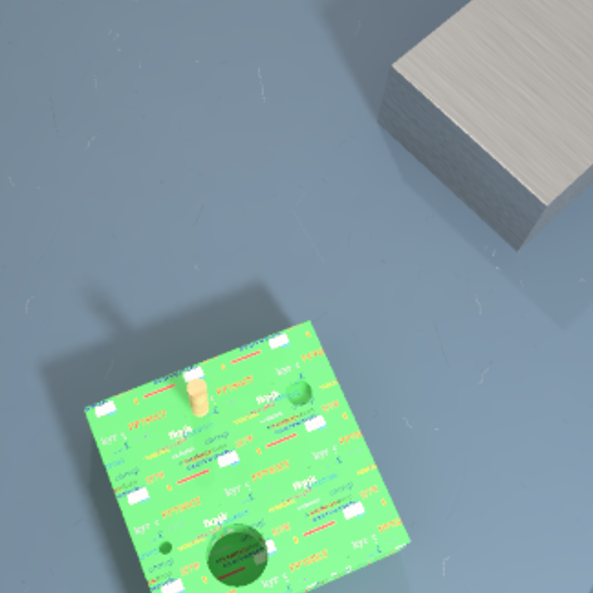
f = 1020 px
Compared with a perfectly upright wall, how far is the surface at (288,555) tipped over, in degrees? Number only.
90
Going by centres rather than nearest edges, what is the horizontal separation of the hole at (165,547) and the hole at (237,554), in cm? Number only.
4.2
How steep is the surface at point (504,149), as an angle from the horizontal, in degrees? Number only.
1
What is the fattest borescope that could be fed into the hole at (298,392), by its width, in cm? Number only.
1.7
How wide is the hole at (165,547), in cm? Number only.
0.8
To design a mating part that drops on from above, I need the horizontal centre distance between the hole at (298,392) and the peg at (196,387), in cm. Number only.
6.2
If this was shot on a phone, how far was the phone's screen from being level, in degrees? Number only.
21
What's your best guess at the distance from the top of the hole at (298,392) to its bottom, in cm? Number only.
0.6
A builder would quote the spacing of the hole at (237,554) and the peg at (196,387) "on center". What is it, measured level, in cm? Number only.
9.2
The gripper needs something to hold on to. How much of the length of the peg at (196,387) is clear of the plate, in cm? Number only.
4.5
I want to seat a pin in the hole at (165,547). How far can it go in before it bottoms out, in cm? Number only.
0.6
